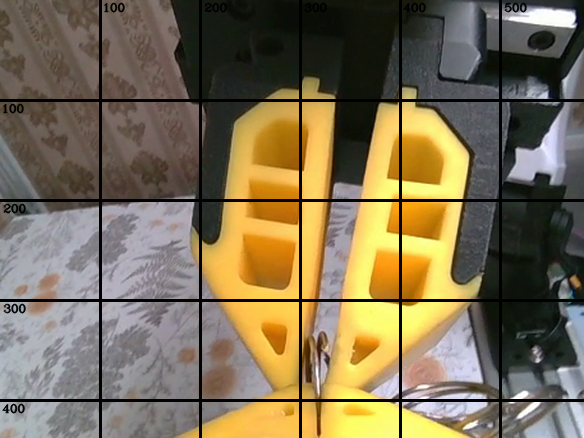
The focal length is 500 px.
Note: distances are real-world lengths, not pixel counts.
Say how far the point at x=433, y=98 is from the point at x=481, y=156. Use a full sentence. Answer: As the crow flies, the point at x=433, y=98 to the point at x=481, y=156 is 1.5 cm.
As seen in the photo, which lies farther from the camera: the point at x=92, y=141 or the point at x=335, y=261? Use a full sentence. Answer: Of the pair the point at x=92, y=141 and the point at x=335, y=261, the one farther out is the point at x=92, y=141.
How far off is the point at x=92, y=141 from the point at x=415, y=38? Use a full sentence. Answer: A straight line from the point at x=415, y=38 to the point at x=92, y=141 would be 81.8 cm long.
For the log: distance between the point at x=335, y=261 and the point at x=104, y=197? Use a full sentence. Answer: From the point at x=335, y=261 to the point at x=104, y=197 it is 50.2 cm.
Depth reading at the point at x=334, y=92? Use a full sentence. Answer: The camera's distance to the point at x=334, y=92 comes out to 10.5 cm.
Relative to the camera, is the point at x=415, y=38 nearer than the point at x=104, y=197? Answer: Yes.
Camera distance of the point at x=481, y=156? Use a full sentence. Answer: The camera is separated from the point at x=481, y=156 by 9.8 cm.
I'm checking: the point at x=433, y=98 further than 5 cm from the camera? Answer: Yes.
